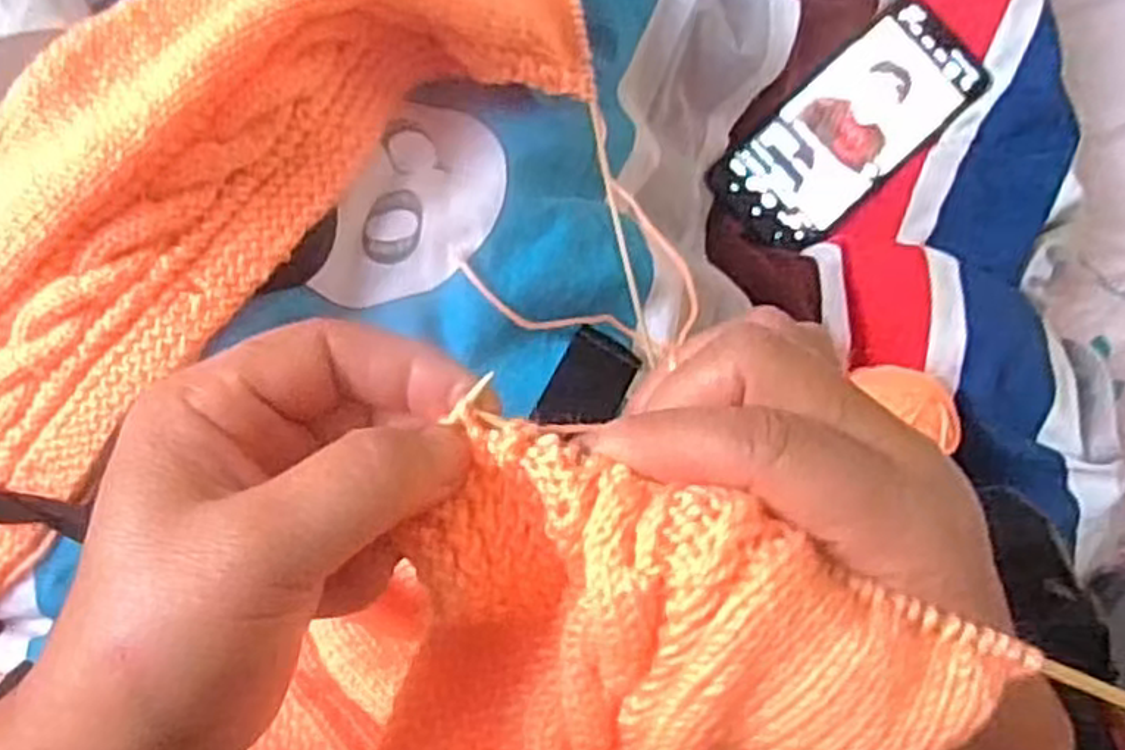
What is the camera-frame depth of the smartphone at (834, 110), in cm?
54.0
